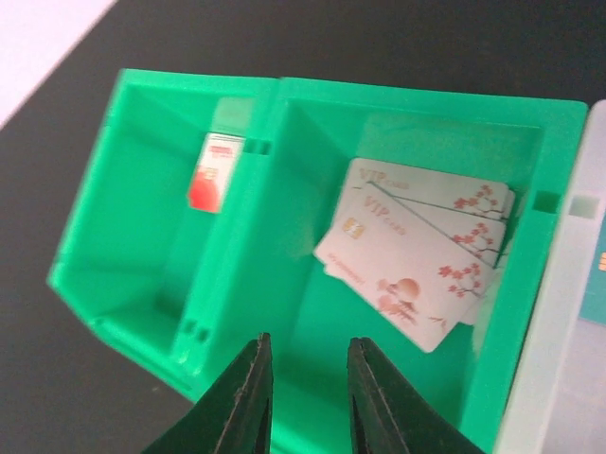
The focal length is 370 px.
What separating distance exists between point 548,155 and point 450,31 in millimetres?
139

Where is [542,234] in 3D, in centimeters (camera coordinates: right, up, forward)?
(8.0, -0.2, 12.0)

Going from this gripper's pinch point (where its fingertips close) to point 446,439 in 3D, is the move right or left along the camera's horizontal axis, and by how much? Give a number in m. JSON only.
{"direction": "right", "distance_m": 0.018}

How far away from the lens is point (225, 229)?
0.561 feet

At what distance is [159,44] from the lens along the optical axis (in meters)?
0.34

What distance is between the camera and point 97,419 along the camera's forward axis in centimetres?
29.3

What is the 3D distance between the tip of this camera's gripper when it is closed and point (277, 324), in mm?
119

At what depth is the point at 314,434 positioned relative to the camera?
182 mm

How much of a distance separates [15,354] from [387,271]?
1.226 ft

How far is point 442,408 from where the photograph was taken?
0.611 ft

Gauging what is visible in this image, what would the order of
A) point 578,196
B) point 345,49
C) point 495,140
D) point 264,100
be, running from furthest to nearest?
point 345,49
point 264,100
point 495,140
point 578,196

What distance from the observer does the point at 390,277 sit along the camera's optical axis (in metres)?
0.20

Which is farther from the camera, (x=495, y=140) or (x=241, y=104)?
(x=241, y=104)

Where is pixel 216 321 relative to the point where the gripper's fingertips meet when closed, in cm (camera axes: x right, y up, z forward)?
(-4.0, -0.8, 6.9)

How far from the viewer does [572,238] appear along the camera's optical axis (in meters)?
0.11

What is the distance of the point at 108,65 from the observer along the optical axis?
1.235 feet

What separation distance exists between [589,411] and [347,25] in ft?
0.85

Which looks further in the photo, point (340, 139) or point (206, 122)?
point (206, 122)

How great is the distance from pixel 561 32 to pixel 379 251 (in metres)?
0.15

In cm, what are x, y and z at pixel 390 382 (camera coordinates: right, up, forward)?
(1.7, -2.8, 6.8)

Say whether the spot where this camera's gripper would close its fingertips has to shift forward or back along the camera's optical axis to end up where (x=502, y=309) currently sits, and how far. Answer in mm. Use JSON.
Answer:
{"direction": "forward", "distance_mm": 26}

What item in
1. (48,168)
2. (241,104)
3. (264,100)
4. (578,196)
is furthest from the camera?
(48,168)

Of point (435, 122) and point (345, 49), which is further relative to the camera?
point (345, 49)

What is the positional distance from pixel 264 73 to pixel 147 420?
273 millimetres

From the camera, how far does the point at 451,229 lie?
19.4 cm

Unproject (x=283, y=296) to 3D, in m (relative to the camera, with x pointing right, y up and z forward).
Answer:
(-0.009, -0.038, 0.209)

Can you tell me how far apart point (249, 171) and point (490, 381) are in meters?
0.12
